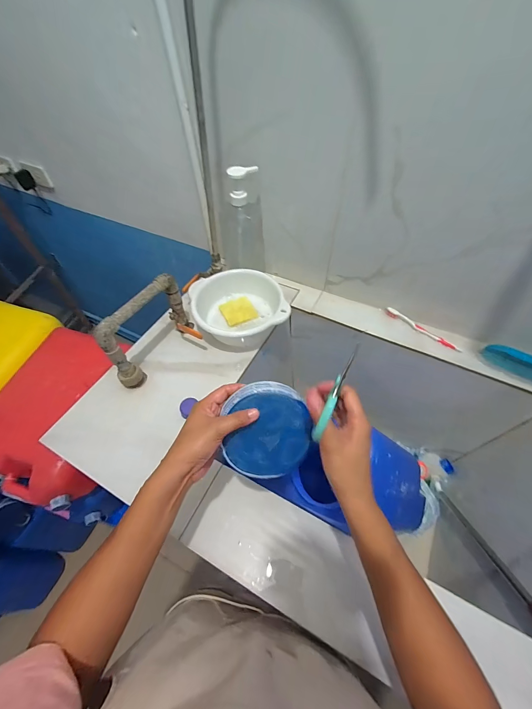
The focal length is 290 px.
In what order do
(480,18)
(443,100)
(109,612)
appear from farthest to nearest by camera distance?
1. (443,100)
2. (480,18)
3. (109,612)

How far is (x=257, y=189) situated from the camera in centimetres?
65.6

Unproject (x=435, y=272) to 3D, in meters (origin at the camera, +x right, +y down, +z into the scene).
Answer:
(0.332, -0.162, 0.581)

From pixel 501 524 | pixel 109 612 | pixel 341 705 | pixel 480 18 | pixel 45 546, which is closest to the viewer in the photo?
pixel 341 705

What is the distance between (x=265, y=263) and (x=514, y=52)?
0.54m

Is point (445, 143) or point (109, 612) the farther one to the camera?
point (445, 143)

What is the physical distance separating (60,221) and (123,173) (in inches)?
20.70

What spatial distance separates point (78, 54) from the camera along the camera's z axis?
756mm

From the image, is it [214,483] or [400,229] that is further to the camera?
[400,229]

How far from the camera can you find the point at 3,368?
0.82 m

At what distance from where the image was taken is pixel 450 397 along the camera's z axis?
2.921ft

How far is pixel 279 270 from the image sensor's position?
0.81 meters

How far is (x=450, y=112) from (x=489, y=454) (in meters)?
0.75

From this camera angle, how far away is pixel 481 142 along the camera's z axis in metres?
0.42

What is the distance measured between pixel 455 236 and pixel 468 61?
0.23 m

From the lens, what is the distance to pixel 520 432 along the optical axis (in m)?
0.67

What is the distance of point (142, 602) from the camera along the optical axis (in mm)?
1172

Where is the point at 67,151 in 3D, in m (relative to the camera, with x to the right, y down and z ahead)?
(-0.646, -0.660, 0.949)

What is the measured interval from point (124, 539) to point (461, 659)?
339 millimetres

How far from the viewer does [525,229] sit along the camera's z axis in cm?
47.3

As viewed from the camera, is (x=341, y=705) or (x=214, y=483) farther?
(x=214, y=483)

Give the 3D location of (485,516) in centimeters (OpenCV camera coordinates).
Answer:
(55.4, 40.9, 75.3)

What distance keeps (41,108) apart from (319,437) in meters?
1.25
